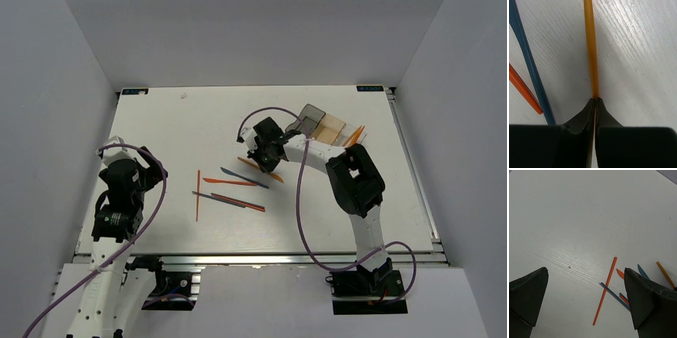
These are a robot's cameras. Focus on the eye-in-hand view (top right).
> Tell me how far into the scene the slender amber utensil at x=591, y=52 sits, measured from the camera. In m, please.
0.130 m
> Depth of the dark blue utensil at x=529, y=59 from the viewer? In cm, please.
13.2 cm
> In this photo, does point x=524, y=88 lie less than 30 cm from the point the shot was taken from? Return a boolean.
True
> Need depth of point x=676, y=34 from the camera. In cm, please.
12.2 cm
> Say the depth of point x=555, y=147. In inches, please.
1.3 in
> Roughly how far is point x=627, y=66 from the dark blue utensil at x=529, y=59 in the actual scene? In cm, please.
9.4 cm
